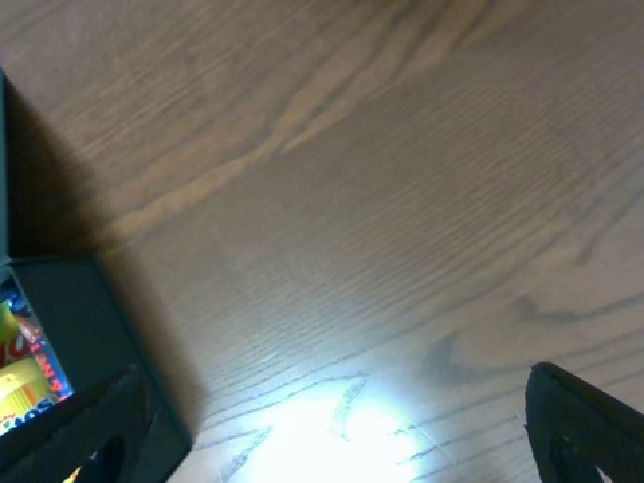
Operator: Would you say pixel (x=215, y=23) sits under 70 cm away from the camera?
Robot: yes
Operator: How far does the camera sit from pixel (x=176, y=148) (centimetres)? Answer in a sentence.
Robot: That's 34 cm.
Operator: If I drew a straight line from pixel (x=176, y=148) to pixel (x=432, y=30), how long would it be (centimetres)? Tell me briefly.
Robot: Best guess: 21 cm.
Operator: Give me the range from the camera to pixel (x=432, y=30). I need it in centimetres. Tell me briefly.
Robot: Around 31 cm.
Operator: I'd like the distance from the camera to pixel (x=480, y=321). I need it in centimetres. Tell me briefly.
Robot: Roughly 32 cm.
